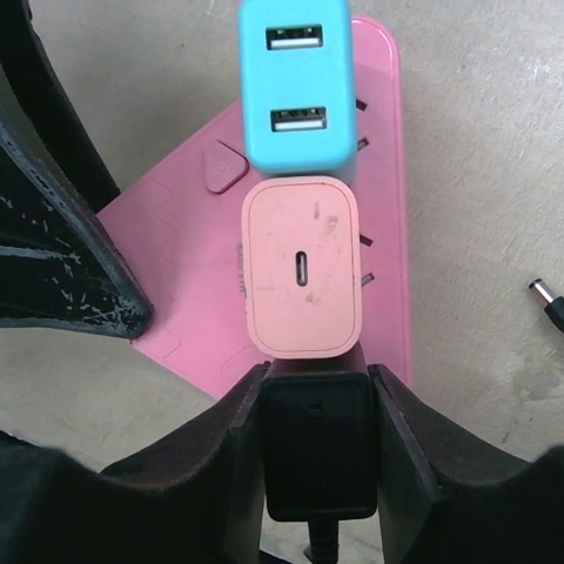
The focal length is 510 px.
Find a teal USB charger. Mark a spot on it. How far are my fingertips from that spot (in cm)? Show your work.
Where the fingertips would meet: pixel (320, 380), depth: about 14.8 cm
Teal USB charger: pixel (294, 32), depth: about 11.2 cm
Forward = object depth - fingertip depth = 11.2 - 14.8 = -3.6 cm
Right of the fingertips: about -0.5 cm
Down from the fingertips: about -8.3 cm
Distance = sqrt(forward^2 + right^2 + down^2) = sqrt((-3.6)^2 + (-0.5)^2 + (-8.3)^2) = 9.1 cm
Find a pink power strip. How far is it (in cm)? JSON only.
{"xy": [169, 220], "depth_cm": 16.2}
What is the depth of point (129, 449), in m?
0.219
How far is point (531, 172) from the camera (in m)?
0.181
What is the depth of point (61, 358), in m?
0.223
